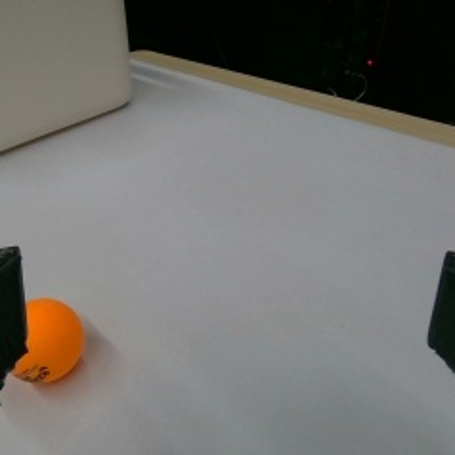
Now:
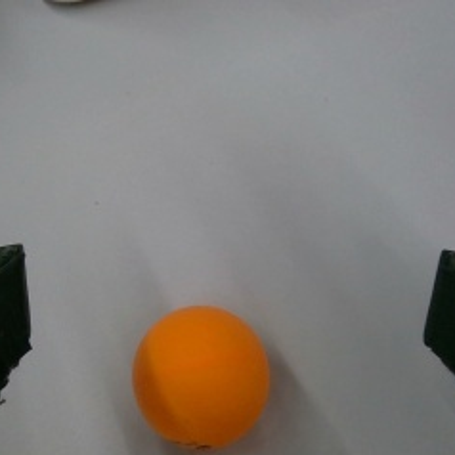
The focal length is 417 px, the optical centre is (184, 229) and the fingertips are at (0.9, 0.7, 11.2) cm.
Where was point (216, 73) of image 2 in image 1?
[55, 193]
